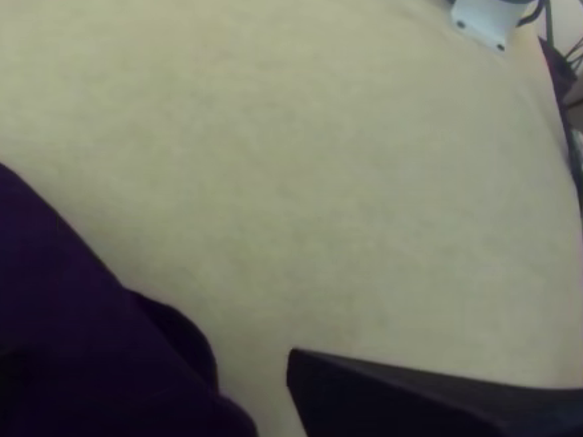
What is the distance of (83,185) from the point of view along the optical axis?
0.611 ft

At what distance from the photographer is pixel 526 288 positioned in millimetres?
227

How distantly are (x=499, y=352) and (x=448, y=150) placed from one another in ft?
0.38

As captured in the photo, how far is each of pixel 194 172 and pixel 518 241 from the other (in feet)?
0.60

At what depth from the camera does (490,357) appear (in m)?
0.20

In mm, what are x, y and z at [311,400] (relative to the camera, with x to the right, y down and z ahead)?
(6, 41, 99)

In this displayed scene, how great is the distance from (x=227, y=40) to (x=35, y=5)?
129mm

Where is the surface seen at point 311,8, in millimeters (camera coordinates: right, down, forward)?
(21, -143, 295)

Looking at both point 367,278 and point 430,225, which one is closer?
point 367,278

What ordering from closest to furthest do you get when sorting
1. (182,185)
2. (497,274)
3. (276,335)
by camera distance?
(276,335)
(182,185)
(497,274)

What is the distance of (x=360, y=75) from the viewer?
0.883 ft

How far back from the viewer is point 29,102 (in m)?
0.20

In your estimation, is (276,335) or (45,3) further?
(45,3)

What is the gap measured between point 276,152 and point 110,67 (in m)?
0.10

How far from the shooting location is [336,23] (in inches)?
11.51

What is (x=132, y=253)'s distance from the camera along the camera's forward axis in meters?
0.18

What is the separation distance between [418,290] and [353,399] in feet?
0.43

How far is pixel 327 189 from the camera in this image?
0.22 meters

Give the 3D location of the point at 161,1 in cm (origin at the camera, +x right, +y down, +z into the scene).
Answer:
(-7.5, -14.1, 26.3)

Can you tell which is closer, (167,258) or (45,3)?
(167,258)

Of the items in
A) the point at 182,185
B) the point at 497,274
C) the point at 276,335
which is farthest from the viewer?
the point at 497,274

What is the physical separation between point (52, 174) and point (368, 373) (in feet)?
0.55

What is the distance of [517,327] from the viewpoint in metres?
0.21
